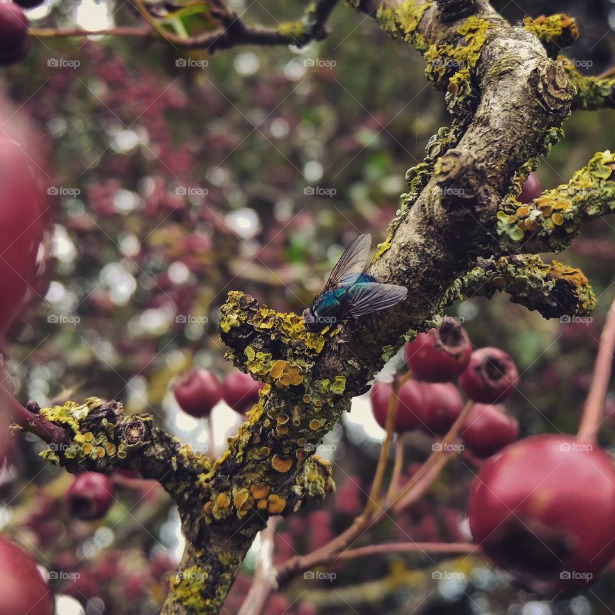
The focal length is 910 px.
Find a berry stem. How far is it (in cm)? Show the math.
Position in the image: (374, 519)
Endpoints: (278, 583), (472, 404)
Span in the image = √((472 − 278)² + (583 − 404)²) = 264 px
Physical span ≈ 3.6 cm
Distance = focal length × physical span ÷ span in the image = 910 × 3.6 ÷ 264 = 12.4 cm
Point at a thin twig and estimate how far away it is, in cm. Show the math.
Position in the image: (409, 549)
Endpoints: (339, 555), (478, 546)
Span in the image = √((478 − 339)² + (555 − 546)²) = 139 px
Physical span ≈ 1.9 cm
Distance = focal length × physical span ÷ span in the image = 910 × 1.9 ÷ 139 = 12.4 cm
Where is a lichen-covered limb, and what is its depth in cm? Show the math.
Position in the image: (121, 444)
Endpoints: (36, 412), (205, 471)
Span in the image = √((205 − 36)² + (471 − 412)²) = 179 px
Physical span ≈ 1.9 cm
Distance = focal length × physical span ÷ span in the image = 910 × 1.9 ÷ 179 = 9.7 cm
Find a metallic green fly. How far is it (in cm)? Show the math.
Position in the image: (350, 290)
Endpoints: (307, 328), (371, 244)
Span in the image = √((371 − 307)² + (328 − 244)²) = 106 px
Physical span ≈ 1.1 cm
Distance = focal length × physical span ÷ span in the image = 910 × 1.1 ÷ 106 = 9.4 cm
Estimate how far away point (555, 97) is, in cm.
9.3
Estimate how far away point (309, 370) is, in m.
0.095
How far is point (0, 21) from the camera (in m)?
0.137
